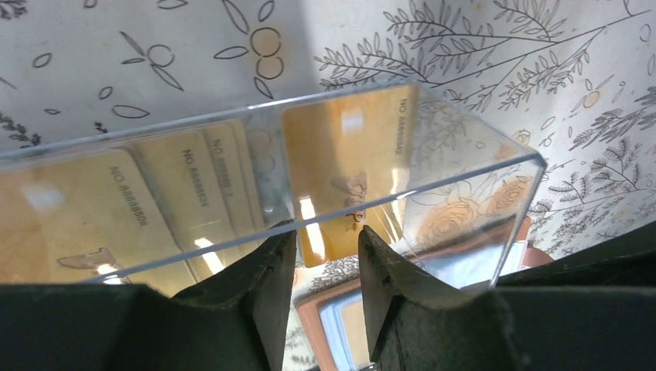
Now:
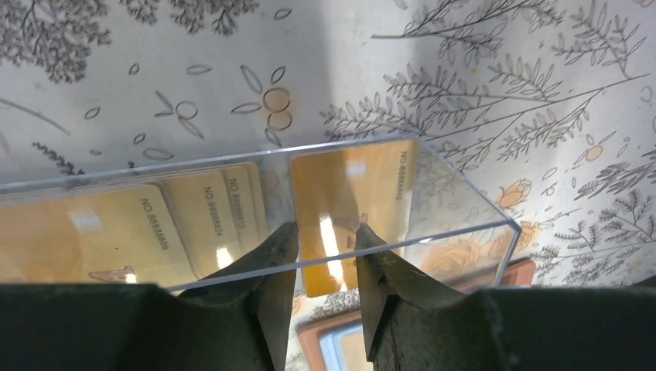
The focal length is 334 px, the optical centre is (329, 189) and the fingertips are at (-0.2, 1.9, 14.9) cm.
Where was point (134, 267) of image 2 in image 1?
[110, 248]
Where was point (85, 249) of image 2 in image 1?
[48, 231]
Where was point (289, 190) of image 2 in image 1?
[282, 149]
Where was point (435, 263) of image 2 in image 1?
[434, 223]
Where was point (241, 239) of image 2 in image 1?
[230, 210]
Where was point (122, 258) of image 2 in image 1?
[94, 239]
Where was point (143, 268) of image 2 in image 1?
[121, 249]
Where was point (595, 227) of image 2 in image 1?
[586, 178]
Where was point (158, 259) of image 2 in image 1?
[137, 236]
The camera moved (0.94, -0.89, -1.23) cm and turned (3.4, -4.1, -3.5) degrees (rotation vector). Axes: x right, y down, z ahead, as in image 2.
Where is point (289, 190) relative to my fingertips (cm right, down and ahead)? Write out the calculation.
Match in image 1: (282, 149)
Lens distortion: small
Without the rotation = (282, 149) rotated by (-3.4, 4.1, 3.5) degrees = (308, 167)
Parallax in y = 167 - 190 = -23 px
Pixels from centre = 167 - 189 = -22 px
Depth = (focal length * move down - pixels from centre * move ahead) / parallax = (334 * (-0.89) - (-22) * (-1.23)) / (-23) = (-297.26 - 27.06) / (-23) = -324.32 / (-23) = 14.1 cm
Right of the camera = (x - centre x) * depth / focal length = (289 - 329) * 14.1 / 334 = -1.7 cm
Down from the camera = (y - centre y) * depth / focal length = (190 - 189) * 14.1 / 334 = 0.0 cm
From the fingertips = (right, down, depth) - fingertips = (-1.7, 0.0, 14.1) - (-0.2, 1.9, 14.9) = (-1.5, -1.9, -0.8) cm
Between the fingers? maybe
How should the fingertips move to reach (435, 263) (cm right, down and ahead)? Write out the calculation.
Match in image 1: (434, 223)
Lens distortion: small
Without the rotation = (434, 223) rotated by (-3.4, 4.1, 3.5) degrees = (459, 252)
Parallax in x = 459 - 435 = 24 px
Pixels from centre = 459 - 329 = 130 px
Depth = (focal length * move right - pixels from centre * move ahead) / parallax = (334 * 0.94 - 130 * (-1.23)) / 24 = (313.96 - (-159.9)) / 24 = 473.86 / 24 = 19.7 cm
Right of the camera = (x - centre x) * depth / focal length = (435 - 329) * 19.7 / 334 = 6.3 cm
Down from the camera = (y - centre y) * depth / focal length = (263 - 189) * 19.7 / 334 = 4.4 cm
From the fingertips = (right, down, depth) - fingertips = (6.3, 4.4, 19.7) - (-0.2, 1.9, 14.9) = (6.5, 2.5, 4.8) cm
Between the fingers? no
